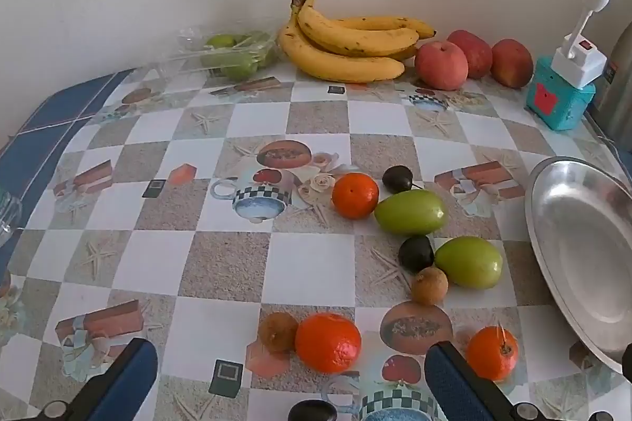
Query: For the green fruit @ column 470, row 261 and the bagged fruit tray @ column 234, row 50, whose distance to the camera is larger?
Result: The bagged fruit tray
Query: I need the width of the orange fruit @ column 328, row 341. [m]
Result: Approx. 0.039 meters
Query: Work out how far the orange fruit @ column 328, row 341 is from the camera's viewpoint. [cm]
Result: Approx. 17.5 centimeters
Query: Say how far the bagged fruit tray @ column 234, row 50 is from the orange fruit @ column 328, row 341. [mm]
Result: Approx. 367 millimeters
